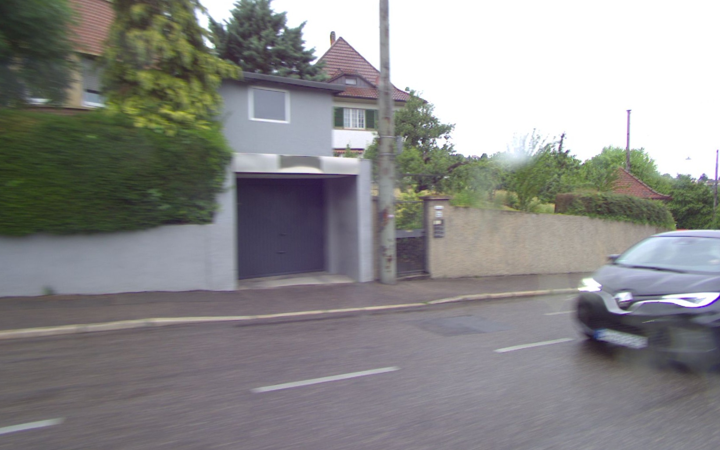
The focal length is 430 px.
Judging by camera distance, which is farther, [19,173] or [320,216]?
[320,216]

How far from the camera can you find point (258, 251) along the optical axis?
10.0 m

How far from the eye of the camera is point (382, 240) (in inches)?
387

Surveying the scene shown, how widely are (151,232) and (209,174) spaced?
4.64 feet

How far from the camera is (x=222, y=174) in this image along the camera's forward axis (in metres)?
8.18

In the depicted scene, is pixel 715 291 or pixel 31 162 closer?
pixel 715 291

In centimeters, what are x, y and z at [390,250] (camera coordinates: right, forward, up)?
(70, 984, -56)

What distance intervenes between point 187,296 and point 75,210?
7.34 feet

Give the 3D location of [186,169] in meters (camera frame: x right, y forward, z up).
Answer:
(-3.13, 7.77, 0.95)

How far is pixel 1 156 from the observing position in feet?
21.1

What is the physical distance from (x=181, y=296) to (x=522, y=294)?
7073 mm

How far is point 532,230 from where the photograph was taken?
13.0 meters

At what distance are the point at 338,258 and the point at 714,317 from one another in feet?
24.1

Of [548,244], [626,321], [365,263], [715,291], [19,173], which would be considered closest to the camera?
[715,291]

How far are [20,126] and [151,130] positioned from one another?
185 centimetres

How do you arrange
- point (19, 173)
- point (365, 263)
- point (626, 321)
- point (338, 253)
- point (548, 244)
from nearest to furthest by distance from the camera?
point (626, 321), point (19, 173), point (365, 263), point (338, 253), point (548, 244)

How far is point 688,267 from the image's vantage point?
5311 mm

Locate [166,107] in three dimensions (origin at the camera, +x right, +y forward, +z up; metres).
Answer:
(-3.53, 7.86, 2.06)

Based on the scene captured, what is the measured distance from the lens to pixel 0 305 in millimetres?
6490

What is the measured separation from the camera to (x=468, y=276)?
11.1m

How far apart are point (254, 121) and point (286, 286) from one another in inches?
161

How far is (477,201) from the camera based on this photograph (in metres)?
12.4
